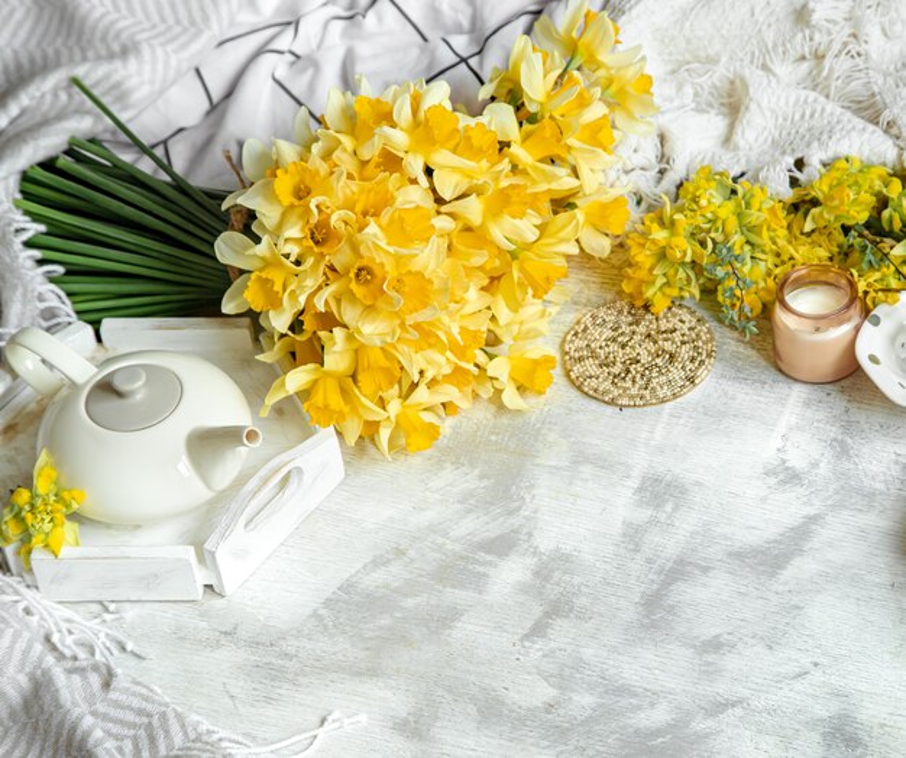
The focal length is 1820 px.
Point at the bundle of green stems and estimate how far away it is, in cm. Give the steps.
Location: (126, 230)
Edge pixels: (39, 164), (219, 300)
Size in the image = sqrt((219 - 39)**2 + (300 - 164)**2) = 226 px
Physical size ~ 17.1 cm
Depth = focal length * physical size / size in the image = 1820 * 17.1 / 226 = 137.7 cm
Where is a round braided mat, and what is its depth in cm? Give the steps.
Location: (638, 353)
Edge pixels: (563, 356), (717, 350)
Size in the image = sqrt((717 - 563)**2 + (356 - 350)**2) = 154 px
Physical size ~ 11.6 cm
Depth = focal length * physical size / size in the image = 1820 * 11.6 / 154 = 137.1 cm
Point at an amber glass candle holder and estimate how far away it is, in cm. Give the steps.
Location: (816, 323)
Edge pixels: (814, 382), (819, 263)
Size in the image = sqrt((819 - 814)**2 + (382 - 263)**2) = 119 px
Physical size ~ 8.7 cm
Depth = focal length * physical size / size in the image = 1820 * 8.7 / 119 = 133.1 cm
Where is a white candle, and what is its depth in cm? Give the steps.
Location: (816, 298)
Edge pixels: (786, 300), (848, 297)
Size in the image = sqrt((848 - 786)**2 + (300 - 297)**2) = 62 px
Physical size ~ 4.6 cm
Depth = focal length * physical size / size in the image = 1820 * 4.6 / 62 = 135.0 cm
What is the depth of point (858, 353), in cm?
131.1
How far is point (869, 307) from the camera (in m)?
1.341
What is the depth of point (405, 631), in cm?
123.0
